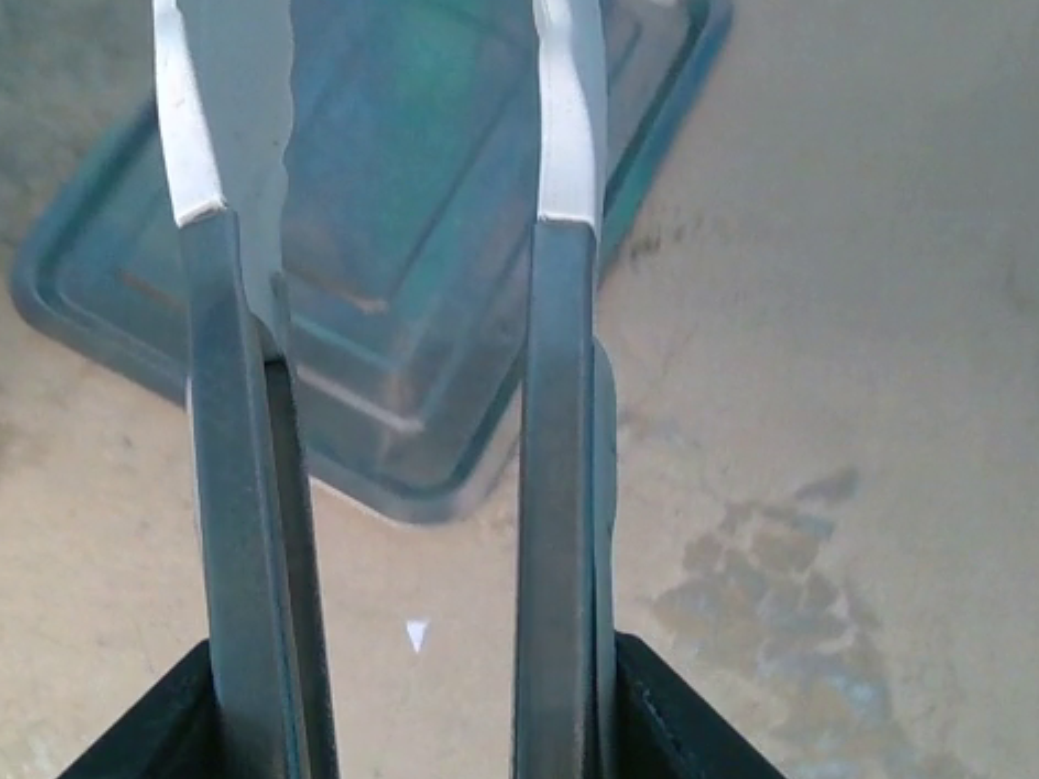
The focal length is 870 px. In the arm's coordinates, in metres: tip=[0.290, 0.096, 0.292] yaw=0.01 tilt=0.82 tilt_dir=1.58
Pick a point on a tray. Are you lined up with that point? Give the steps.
Tray: pixel (417, 128)
Where the gripper would land, going straight down: (420, 684)
Error right in the picture ≈ 0.001 m
Error up in the picture ≈ 0.277 m
Picture right, in the arm's axes = (cos(yaw), sin(yaw)) = (cos(0.01), sin(0.01)) = (1.000, 0.010)
Picture up, in the arm's axes = (-sin(yaw), cos(yaw)) = (-0.010, 1.000)
Move = error right × picture right + error up × picture up = 0.001 × (1.000, 0.010) + 0.277 × (-0.010, 1.000) = (-0.002, 0.277) m
Goal = tip + move = (0.290, 0.096) + (-0.002, 0.277) = (0.288, 0.373) m
Distance to move = √((-0.002)² + 0.277²) = 0.277 m
Lined up (within 0.02 m)? 0.277 ≥ 0.02, so no
